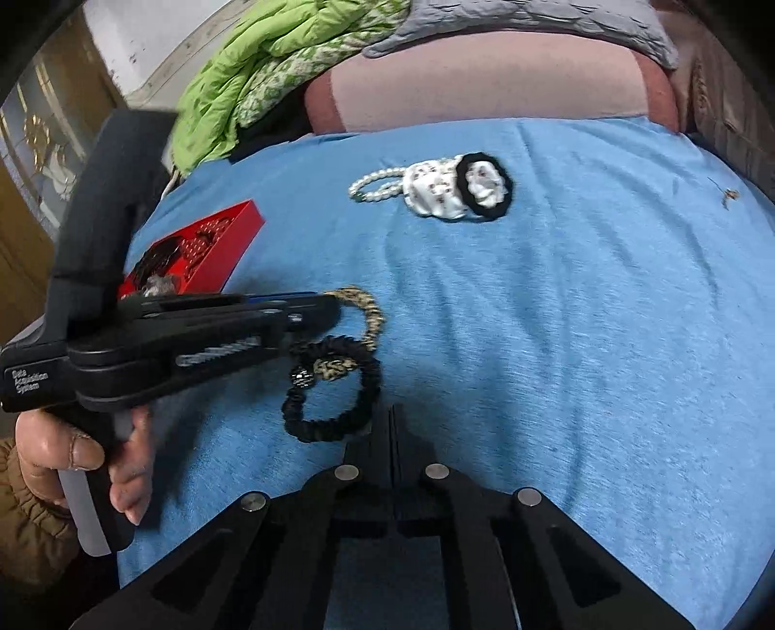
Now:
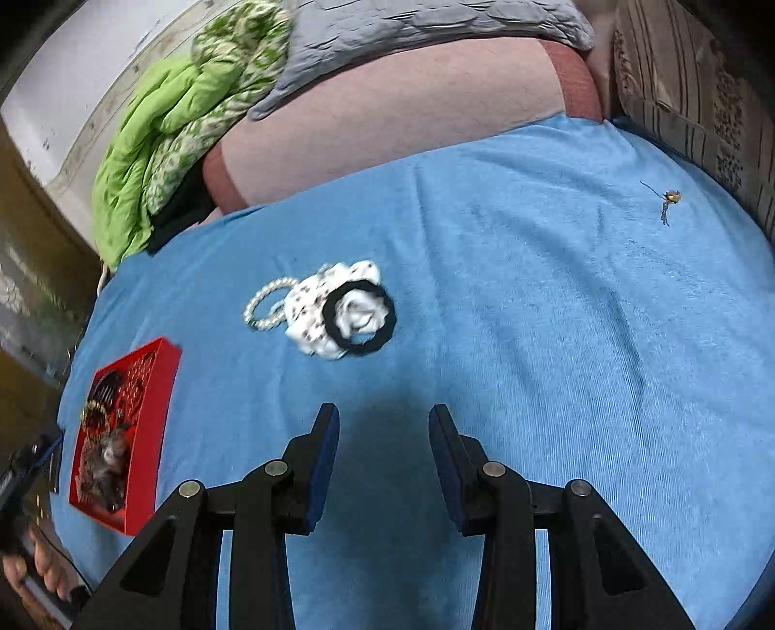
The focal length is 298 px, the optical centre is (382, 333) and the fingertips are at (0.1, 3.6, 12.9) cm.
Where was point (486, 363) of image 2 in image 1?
[592, 244]
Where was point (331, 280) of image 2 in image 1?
[455, 161]
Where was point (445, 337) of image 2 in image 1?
[555, 222]
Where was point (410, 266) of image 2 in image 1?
[521, 174]
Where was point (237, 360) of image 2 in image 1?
[335, 222]
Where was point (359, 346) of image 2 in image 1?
[482, 208]
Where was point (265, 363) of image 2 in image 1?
[369, 224]
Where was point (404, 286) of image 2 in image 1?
[516, 186]
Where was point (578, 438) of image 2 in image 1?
[674, 313]
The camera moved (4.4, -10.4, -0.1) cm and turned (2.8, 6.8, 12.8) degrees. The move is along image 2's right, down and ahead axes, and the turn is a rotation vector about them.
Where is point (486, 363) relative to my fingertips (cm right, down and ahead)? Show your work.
In image 1: (592, 244)
Lens distortion: too large to triangulate
Depth ≈ 18.4 cm
Right of the camera ≈ 6.7 cm
Down from the camera ≈ 1.9 cm
Offset = (right, down, depth) - fingertips = (6.7, 1.9, 18.4) - (0.1, 3.6, 12.9) = (6.6, -1.7, 5.5) cm
Would closing now pinch that exact spot? no
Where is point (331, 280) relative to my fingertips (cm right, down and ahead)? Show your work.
In image 1: (455, 161)
Lens distortion: too large to triangulate
Depth ≈ 24.0 cm
Right of the camera ≈ -4.2 cm
Down from the camera ≈ -4.4 cm
Offset = (right, down, depth) - fingertips = (-4.2, -4.4, 24.0) - (0.1, 3.6, 12.9) = (-4.3, -8.0, 11.1) cm
Would closing now pinch that exact spot? no
